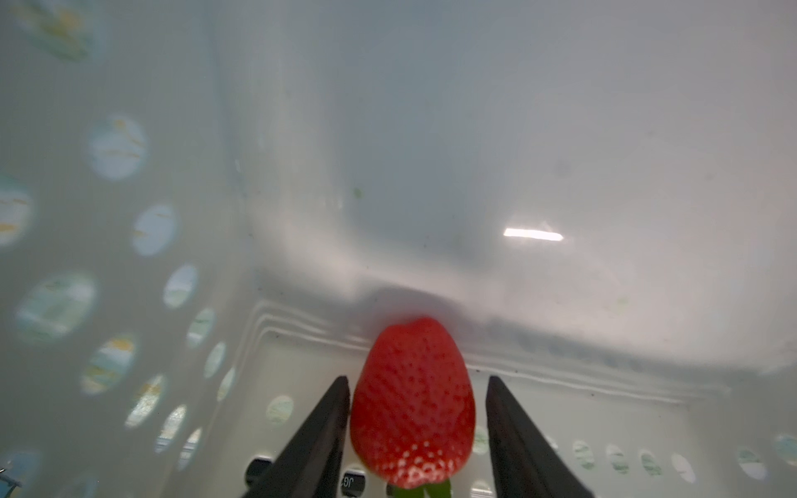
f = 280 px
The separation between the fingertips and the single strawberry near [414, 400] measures 0.6 in.
